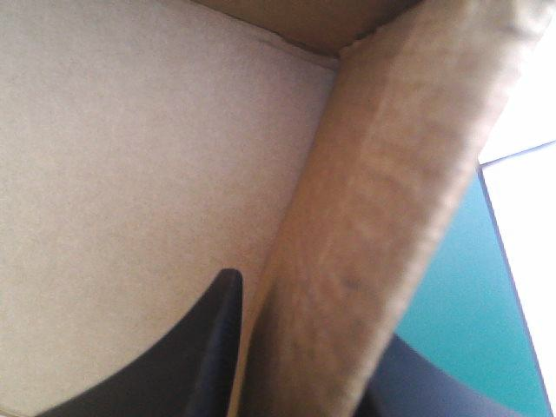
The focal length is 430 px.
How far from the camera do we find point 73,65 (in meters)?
0.17

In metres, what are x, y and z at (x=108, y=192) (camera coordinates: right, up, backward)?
(-0.064, -0.002, -0.164)

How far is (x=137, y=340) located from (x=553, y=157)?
0.21 metres

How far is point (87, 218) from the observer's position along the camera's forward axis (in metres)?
0.17

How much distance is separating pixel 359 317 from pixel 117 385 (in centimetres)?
3.8

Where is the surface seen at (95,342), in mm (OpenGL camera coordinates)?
(-74, -63, -176)

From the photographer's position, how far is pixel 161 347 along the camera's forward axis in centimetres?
8.0

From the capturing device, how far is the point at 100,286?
0.560ft

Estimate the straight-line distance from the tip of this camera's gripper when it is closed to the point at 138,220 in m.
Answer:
0.07

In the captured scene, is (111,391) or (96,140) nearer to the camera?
(111,391)

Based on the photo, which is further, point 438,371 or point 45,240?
point 45,240

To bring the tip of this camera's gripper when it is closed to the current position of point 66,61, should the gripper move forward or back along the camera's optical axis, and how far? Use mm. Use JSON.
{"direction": "forward", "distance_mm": 51}

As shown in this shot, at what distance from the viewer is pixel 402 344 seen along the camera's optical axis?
0.08 meters

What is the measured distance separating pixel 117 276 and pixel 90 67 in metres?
0.08

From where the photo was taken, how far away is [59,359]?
6.98 inches

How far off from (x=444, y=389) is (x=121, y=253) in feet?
0.44

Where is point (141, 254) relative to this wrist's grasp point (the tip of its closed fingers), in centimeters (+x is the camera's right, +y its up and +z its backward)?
(-5.5, 0.6, -4.7)

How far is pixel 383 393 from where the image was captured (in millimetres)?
65

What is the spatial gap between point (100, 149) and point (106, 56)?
0.04 m

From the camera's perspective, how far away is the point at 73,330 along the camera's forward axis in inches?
6.87

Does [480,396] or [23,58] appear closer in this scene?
[480,396]

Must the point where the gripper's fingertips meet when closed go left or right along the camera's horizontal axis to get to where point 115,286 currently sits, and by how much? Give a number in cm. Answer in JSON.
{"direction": "left", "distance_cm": 6.5}

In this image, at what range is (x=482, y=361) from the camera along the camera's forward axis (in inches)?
8.07

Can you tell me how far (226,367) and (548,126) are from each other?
0.619 feet

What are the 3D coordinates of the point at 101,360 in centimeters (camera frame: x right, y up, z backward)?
(-7.2, -7.1, -17.8)
